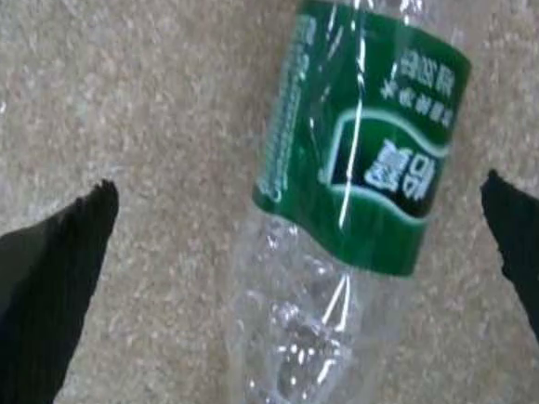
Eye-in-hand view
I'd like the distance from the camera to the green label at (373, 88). 13.4 centimetres
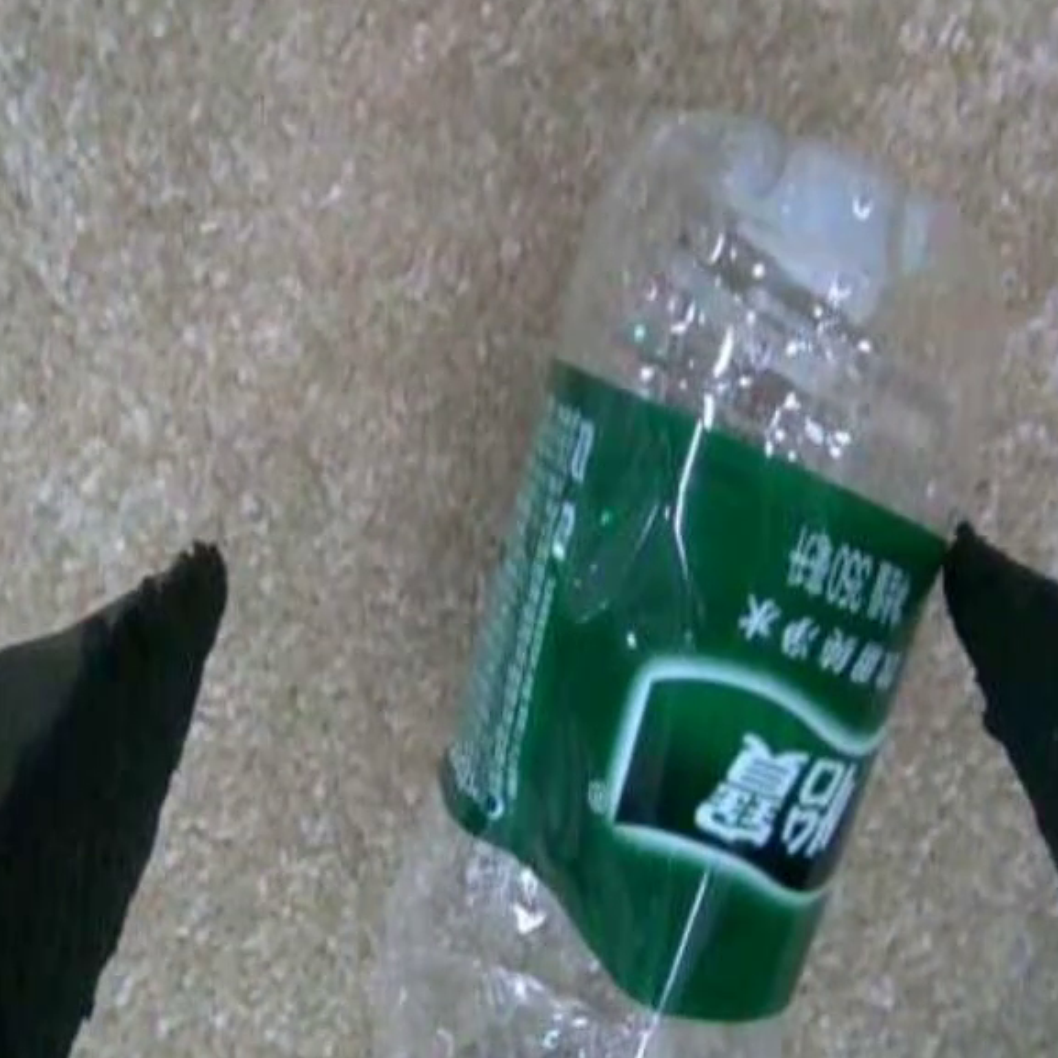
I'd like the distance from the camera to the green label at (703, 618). 11.3 centimetres
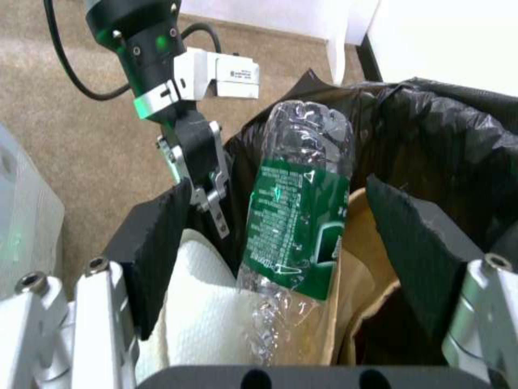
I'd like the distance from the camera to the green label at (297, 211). 14.9 centimetres
